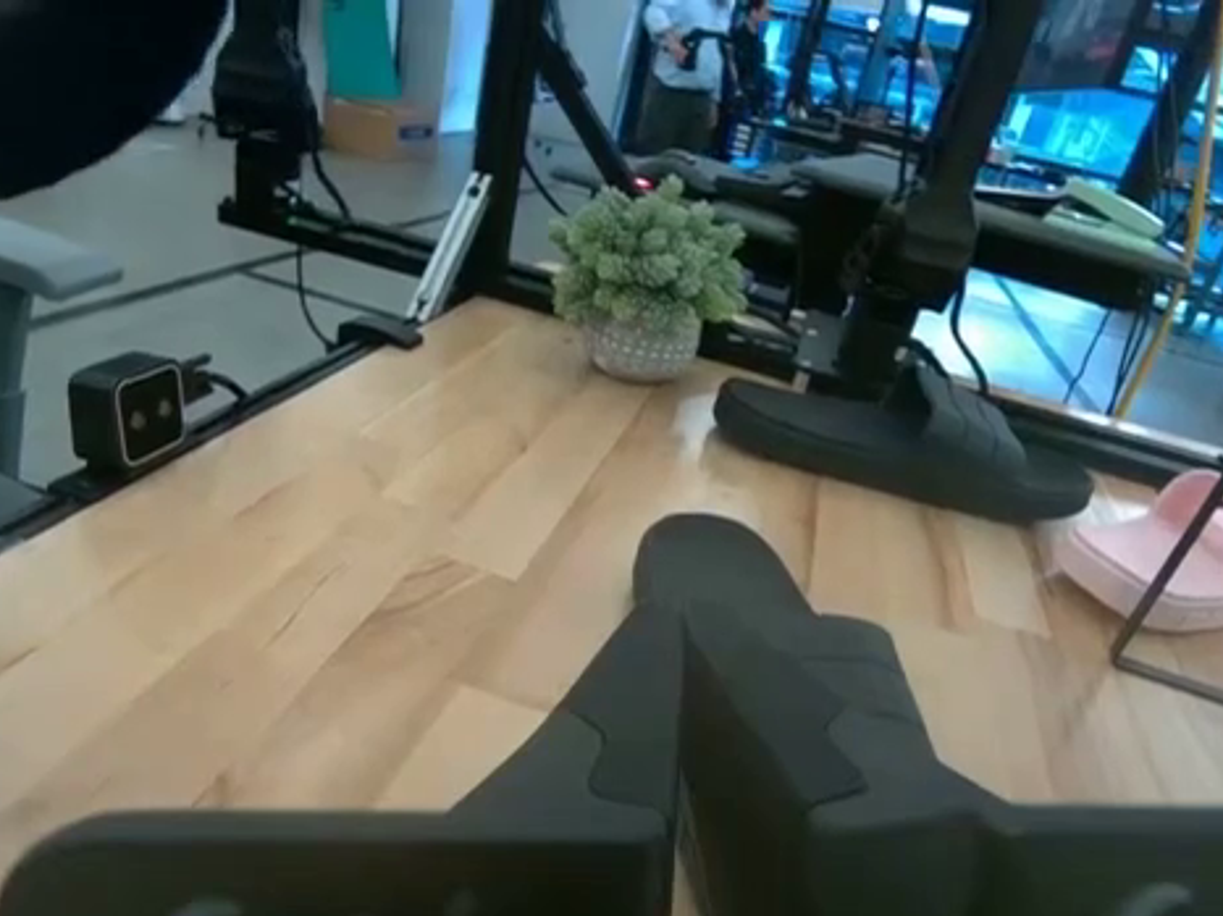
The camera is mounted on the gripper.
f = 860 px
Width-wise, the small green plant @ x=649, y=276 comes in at 12.5 centimetres.
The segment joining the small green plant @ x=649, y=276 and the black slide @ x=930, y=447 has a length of 22.8 centimetres.
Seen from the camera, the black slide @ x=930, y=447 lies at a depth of 57.9 centimetres.
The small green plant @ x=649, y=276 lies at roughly 61.0 centimetres from the camera.
